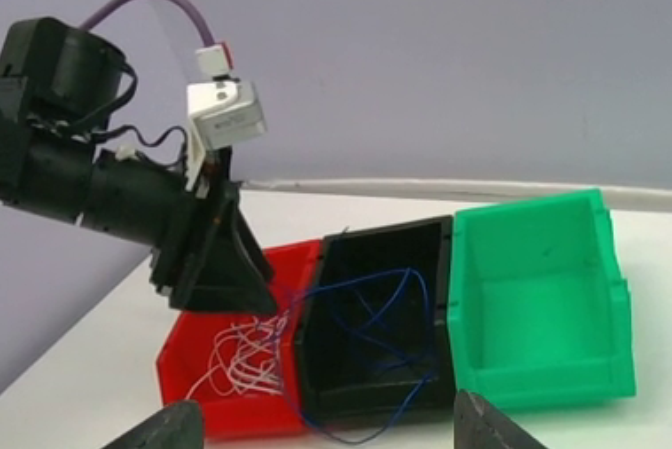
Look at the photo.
the green bin located at (538, 316), width
No need to be exact.
117 millimeters
Depth reading at the square black plastic bin located at (369, 357)? No need to be exact.
607 millimeters
How far are the square black plastic bin located at (369, 357) and the green bin located at (538, 316) from each other? No need to be exact.
146 millimeters
